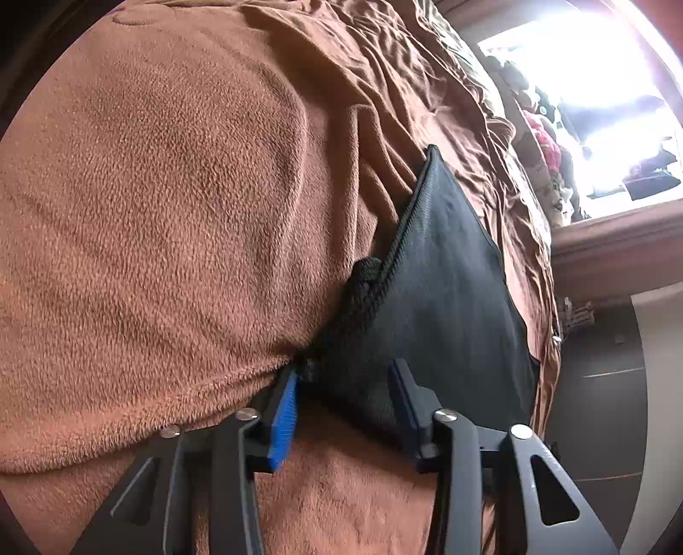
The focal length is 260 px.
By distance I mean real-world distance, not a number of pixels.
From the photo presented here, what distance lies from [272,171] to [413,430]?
0.12 m

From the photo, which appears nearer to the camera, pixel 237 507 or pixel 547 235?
pixel 237 507

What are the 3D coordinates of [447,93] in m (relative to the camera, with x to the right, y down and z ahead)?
(0.195, -0.381, 0.356)

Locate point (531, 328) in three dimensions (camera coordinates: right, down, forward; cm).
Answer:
(45.6, 7.9, 51.4)

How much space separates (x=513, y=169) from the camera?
0.75 metres

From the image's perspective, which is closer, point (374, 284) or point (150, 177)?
point (150, 177)

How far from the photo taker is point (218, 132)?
96 millimetres

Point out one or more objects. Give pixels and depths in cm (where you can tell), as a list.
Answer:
- black mesh garment (439, 299)
- brown fleece blanket (170, 213): 8.0 cm
- rumpled brown sheet (448, 86): 35.5 cm

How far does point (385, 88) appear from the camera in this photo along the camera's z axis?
0.23 m

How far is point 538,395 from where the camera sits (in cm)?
48.5

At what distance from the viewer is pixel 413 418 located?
0.07 meters

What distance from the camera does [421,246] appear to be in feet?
0.55

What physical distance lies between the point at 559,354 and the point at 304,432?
92.5 centimetres

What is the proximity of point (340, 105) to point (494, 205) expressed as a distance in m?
0.38

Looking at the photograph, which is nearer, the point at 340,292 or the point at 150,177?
the point at 150,177

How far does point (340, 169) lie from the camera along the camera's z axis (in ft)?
0.47

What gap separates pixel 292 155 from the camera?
0.400 ft

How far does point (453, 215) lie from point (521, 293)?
38.3 cm
